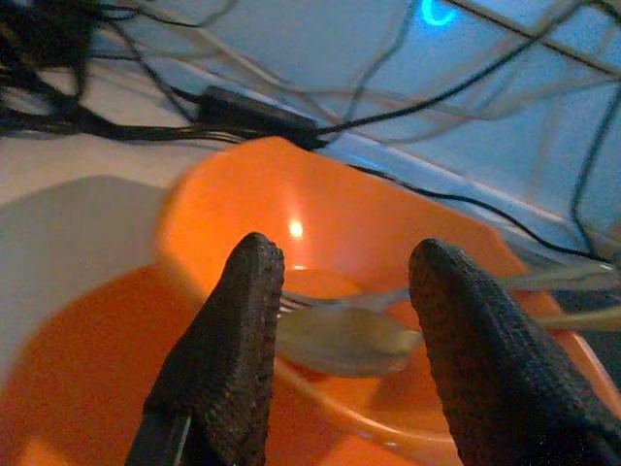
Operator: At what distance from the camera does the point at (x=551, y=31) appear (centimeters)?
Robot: Approx. 37.0 centimeters.
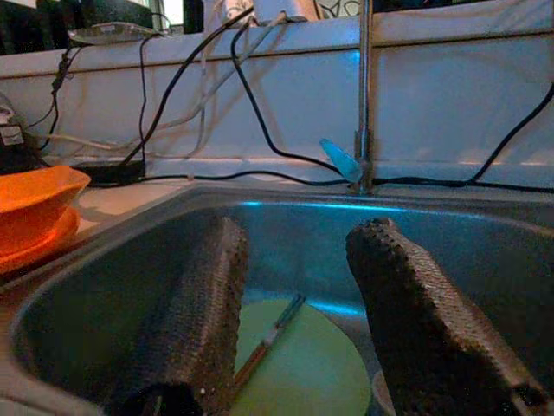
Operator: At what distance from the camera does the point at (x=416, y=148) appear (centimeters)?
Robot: Approx. 49.2 centimeters.
